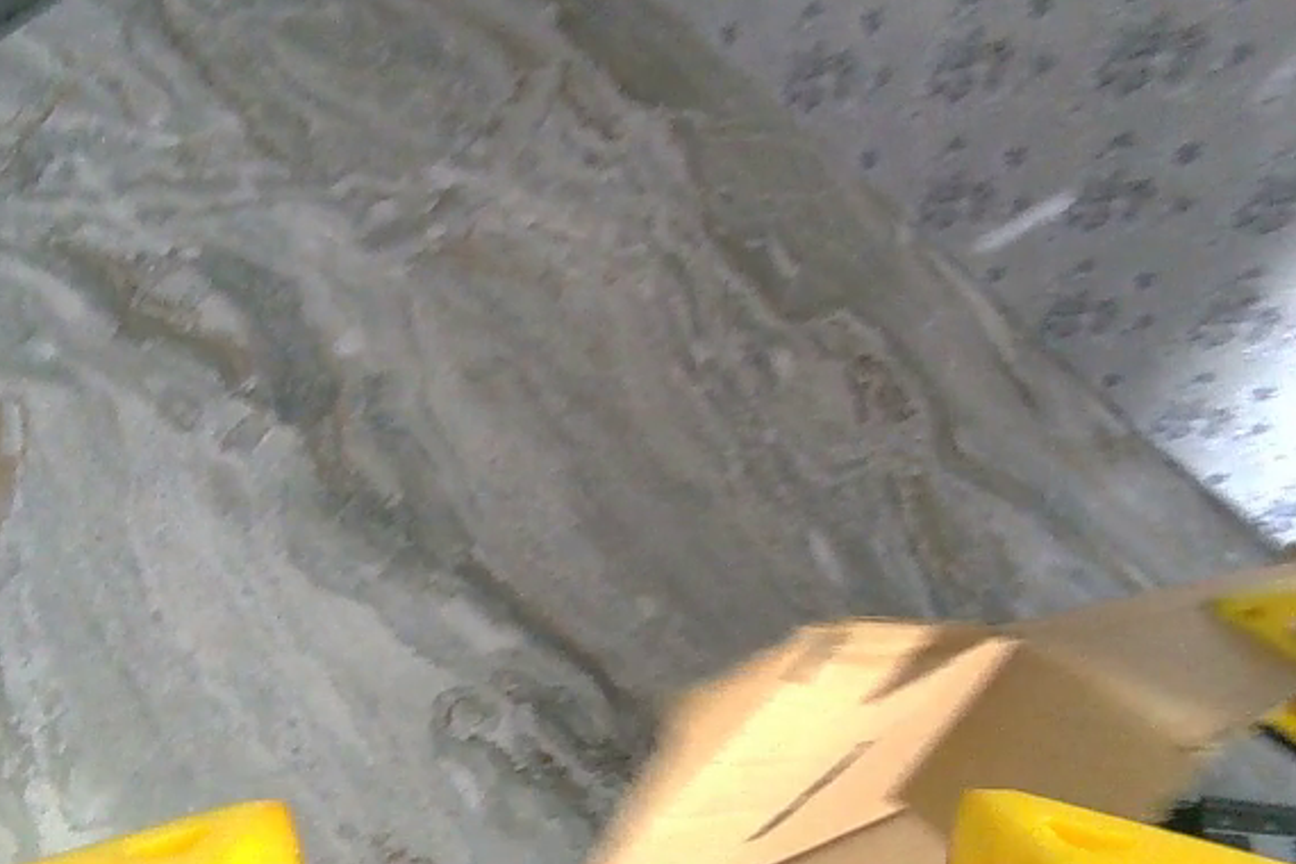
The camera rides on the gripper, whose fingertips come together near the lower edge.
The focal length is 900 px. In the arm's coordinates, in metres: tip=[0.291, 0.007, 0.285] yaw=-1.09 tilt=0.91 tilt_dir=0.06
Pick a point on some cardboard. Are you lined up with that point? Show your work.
Cardboard: pixel (774, 846)
Where the gripper would land if it went straight down: (272, 838)
Error right in the image ≈ 0.149 m
Error up in the image ≈ -0.002 m
Image right, in the arm's axes = (cos(yaw), sin(yaw)) = (cos(-1.09), sin(-1.09)) = (0.462, -0.887)
Image up, in the arm's axes = (-sin(yaw), cos(yaw)) = (0.887, 0.462)
Move = error right × image right + error up × image up = 0.149 × (0.462, -0.887) + (-0.002) × (0.887, 0.462) = (0.067, -0.133) m
New position = tip + move = (0.291, 0.007) + (0.067, -0.133) = (0.358, -0.126) m
Length of the move = √(0.067² + (-0.133)²) = 0.149 m
Lined up (within 0.02 m)? 0.149 ≥ 0.02, so no
